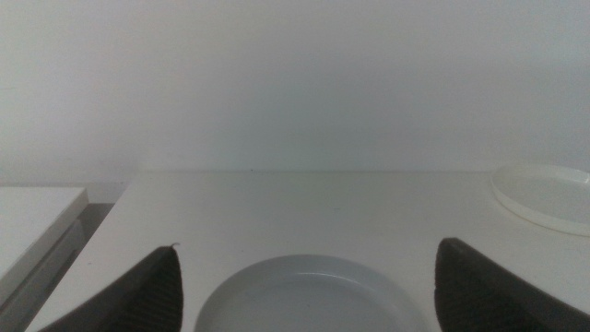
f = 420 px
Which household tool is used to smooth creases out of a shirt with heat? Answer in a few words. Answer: A clothes iron
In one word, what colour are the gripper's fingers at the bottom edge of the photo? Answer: Black
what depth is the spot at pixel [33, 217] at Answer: Estimated at 50.8 cm.
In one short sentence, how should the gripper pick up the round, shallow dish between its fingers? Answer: Grip it gently by the rim and keep it level.
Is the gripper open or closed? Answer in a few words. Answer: It is open.
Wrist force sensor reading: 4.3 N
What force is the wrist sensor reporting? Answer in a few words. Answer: 4.3 N
